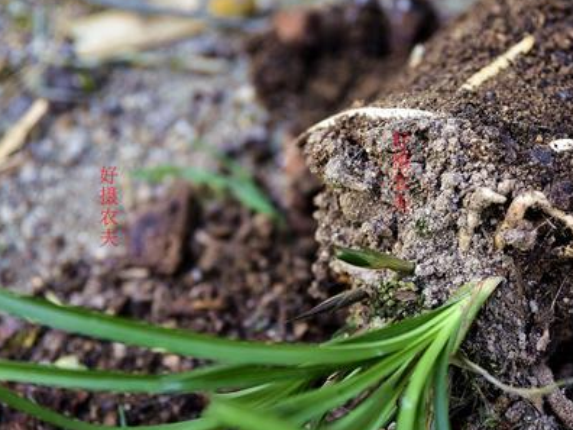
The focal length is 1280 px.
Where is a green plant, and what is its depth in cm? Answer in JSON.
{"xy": [217, 184], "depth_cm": 46.9}
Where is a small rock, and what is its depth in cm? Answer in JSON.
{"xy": [161, 232], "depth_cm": 45.1}
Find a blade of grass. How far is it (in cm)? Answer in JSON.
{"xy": [103, 378], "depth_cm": 32.7}
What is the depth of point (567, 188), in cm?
36.2
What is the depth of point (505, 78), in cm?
39.0
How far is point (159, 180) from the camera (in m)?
0.480
